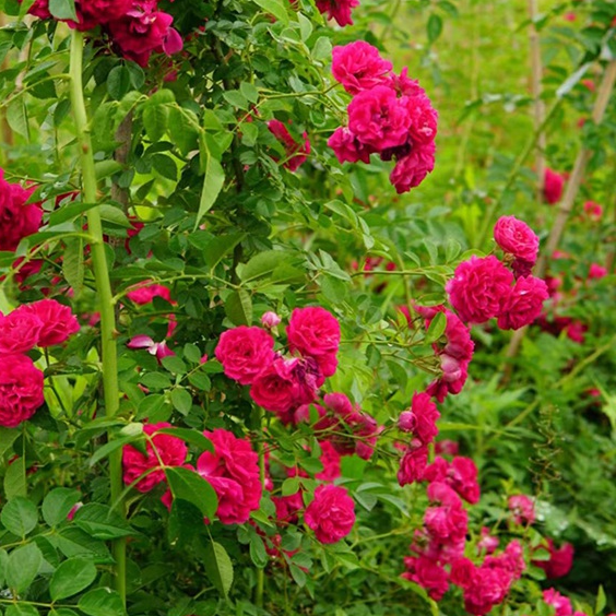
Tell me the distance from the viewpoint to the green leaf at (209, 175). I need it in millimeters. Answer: The green leaf at (209, 175) sits about 883 millimeters away.
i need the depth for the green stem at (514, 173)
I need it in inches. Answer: The depth is 70.3 inches.
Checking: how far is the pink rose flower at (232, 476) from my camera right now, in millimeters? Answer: Approximately 924 millimeters.
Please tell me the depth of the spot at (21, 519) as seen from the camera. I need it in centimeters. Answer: 90.0 centimeters from the camera.
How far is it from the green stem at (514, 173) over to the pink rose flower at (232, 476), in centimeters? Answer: About 97.0 centimeters.
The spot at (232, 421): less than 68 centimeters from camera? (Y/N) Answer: N
